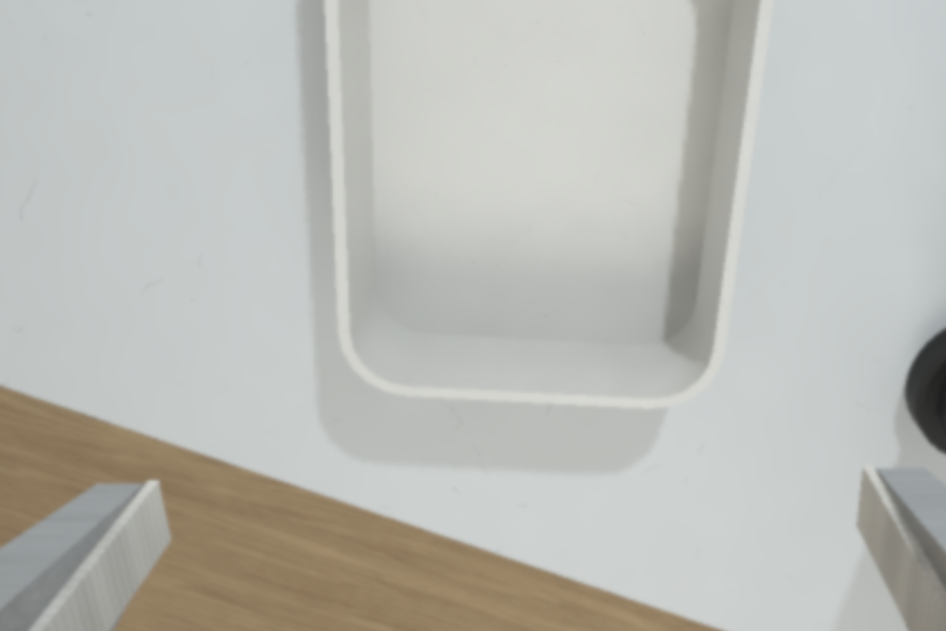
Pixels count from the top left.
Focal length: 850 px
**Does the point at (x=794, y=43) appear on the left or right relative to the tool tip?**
right

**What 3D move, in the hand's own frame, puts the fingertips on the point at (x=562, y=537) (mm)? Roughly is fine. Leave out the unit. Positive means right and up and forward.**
[+3, -281, +349]

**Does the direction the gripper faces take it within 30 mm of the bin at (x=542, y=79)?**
yes

